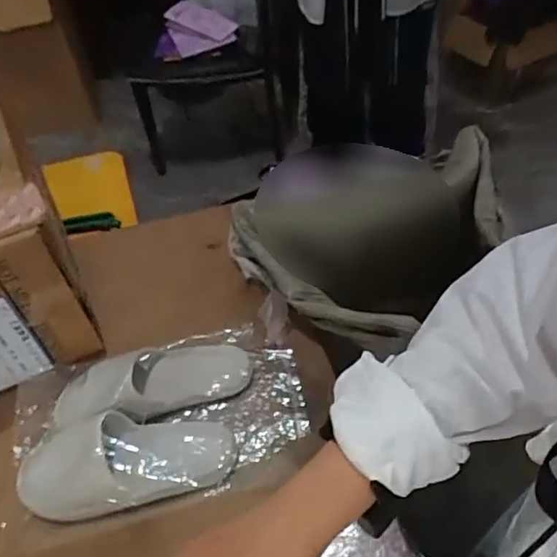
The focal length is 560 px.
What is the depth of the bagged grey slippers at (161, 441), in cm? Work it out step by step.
Opposite edges: (13, 456), (302, 395)
Physical size ≈ 39.0 cm
Apparent size = √((302 - 13)² + (456 - 395)²) = 295 px
Depth = focal length × physical size / apparent size = 560 × 39.0 / 295 = 74.0 cm
